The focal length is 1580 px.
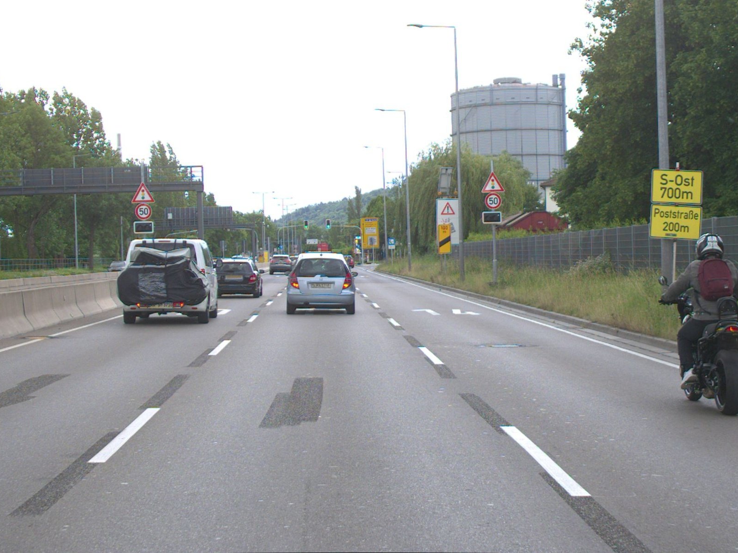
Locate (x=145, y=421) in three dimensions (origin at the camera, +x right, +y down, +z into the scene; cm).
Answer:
(-203, 131, 1437)

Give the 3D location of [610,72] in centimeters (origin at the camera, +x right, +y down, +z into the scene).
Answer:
(995, -834, 6503)

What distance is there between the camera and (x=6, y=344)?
85.8 feet

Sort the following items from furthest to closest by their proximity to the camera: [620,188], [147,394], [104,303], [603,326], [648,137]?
[620,188]
[648,137]
[104,303]
[603,326]
[147,394]

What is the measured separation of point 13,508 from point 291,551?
224 centimetres

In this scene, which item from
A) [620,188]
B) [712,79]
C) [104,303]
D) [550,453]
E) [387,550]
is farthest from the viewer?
[620,188]

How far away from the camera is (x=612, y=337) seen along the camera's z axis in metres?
29.1

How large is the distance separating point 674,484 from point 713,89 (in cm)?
4911

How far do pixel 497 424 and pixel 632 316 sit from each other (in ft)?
52.4

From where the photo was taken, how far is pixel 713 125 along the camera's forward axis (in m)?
59.4

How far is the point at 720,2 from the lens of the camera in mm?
63028

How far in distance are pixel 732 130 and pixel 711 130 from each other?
0.85m

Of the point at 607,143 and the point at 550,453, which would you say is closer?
the point at 550,453

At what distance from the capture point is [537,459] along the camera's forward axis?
11785 mm

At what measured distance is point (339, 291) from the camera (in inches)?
1547

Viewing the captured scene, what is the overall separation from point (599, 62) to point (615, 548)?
197ft

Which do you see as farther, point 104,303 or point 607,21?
point 607,21

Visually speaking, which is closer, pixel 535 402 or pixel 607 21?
pixel 535 402

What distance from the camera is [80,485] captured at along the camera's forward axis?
10.4 meters

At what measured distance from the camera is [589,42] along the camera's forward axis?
65441 millimetres

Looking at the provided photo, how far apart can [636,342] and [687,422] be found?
13.0 meters

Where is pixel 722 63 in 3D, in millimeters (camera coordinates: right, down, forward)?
(12865, -7722, 57683)

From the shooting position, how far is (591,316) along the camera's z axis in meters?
34.6
